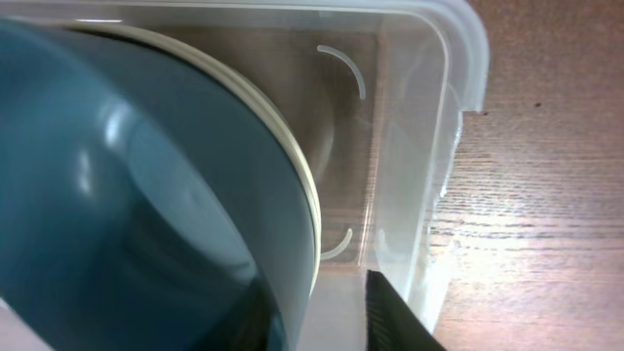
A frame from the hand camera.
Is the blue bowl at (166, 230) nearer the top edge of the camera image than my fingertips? yes
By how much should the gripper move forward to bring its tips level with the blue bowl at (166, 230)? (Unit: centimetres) 9.8 centimetres
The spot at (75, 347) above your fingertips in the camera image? no
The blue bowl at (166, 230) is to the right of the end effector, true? no
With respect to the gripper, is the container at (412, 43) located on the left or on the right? right
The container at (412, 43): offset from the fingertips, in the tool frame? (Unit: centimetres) right: 5.6 centimetres, then up: 6.5 centimetres, then forward: 11.4 centimetres
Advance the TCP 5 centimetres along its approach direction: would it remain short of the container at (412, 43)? yes
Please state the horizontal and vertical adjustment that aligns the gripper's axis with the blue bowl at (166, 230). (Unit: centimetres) left: 9.3 centimetres, then down: 4.6 centimetres
